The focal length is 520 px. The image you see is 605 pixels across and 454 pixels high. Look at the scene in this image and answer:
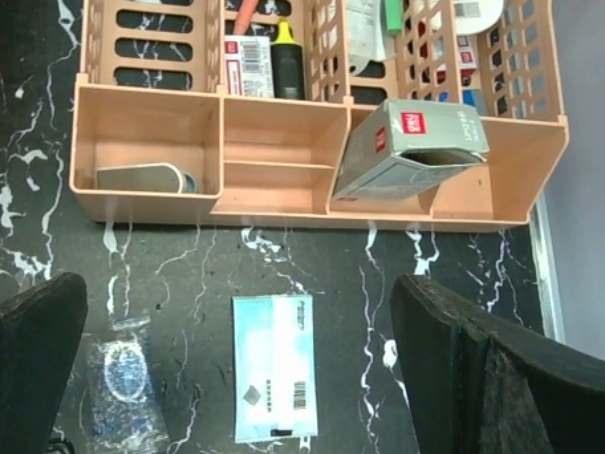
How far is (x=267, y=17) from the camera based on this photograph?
1.371 feet

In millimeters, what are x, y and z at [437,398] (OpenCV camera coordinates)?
(29, 37, 116)

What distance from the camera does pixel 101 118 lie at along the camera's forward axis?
330 millimetres

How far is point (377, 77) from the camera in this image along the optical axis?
441 mm

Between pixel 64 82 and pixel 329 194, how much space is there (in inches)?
8.26

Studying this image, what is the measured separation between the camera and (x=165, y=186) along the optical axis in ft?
1.07

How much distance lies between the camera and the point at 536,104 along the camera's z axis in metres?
0.40

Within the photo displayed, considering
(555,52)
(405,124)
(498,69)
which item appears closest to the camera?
(405,124)

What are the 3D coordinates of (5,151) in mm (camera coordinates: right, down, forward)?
(-207, -52, 349)

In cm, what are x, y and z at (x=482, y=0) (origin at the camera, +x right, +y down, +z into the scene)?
(14.3, -18.1, 42.3)

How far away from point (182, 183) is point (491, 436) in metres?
0.26

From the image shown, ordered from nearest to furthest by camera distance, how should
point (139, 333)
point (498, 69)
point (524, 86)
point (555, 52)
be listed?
1. point (139, 333)
2. point (555, 52)
3. point (524, 86)
4. point (498, 69)

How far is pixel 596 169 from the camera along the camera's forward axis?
1.483 feet

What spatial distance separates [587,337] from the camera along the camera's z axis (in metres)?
0.46

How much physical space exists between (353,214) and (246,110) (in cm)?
10.4

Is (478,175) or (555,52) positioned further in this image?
(478,175)

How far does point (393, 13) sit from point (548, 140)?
0.524 ft

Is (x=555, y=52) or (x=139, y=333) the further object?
(x=555, y=52)

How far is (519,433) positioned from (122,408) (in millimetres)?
301

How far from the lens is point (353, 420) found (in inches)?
15.23

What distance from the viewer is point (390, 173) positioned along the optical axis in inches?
11.94

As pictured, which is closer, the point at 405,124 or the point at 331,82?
the point at 405,124

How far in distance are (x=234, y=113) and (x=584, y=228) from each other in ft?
1.06
